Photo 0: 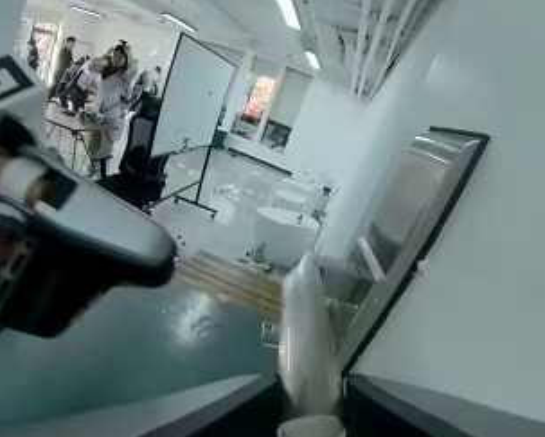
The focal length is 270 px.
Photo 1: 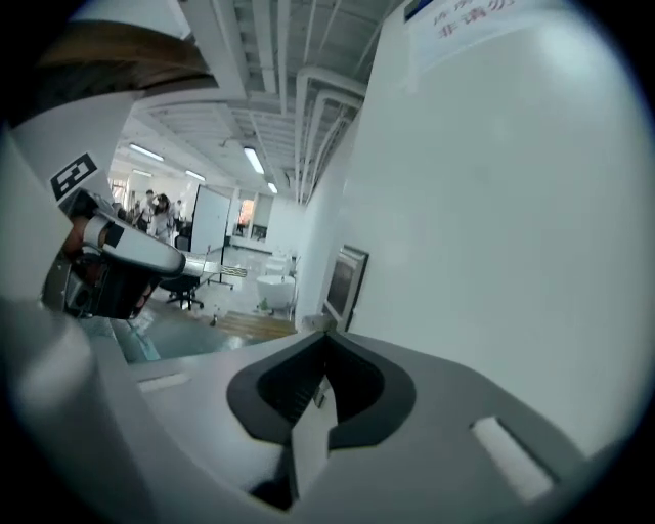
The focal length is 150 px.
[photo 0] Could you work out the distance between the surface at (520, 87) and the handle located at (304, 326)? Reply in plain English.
The direct distance between the surface at (520, 87) and the handle located at (304, 326) works out to 0.161 m.
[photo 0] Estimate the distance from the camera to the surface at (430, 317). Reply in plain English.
The surface at (430, 317) has a depth from the camera of 0.116 m.
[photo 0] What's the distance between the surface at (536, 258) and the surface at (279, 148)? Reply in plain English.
Going straight from the surface at (536, 258) to the surface at (279, 148) covers 5.105 m.
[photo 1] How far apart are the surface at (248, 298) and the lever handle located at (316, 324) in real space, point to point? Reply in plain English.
Straight-line distance, the surface at (248, 298) to the lever handle located at (316, 324): 2.769 m.
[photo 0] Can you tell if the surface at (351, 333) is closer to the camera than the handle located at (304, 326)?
no
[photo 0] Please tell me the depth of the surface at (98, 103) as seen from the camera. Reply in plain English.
Relative to the camera, the surface at (98, 103) sits at a depth of 2.859 m.
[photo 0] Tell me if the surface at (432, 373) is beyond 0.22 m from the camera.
no
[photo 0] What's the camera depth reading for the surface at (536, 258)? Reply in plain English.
The z-distance from the camera to the surface at (536, 258) is 0.069 m.
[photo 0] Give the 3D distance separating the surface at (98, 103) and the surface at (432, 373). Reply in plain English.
The distance from the surface at (98, 103) to the surface at (432, 373) is 3.732 m.
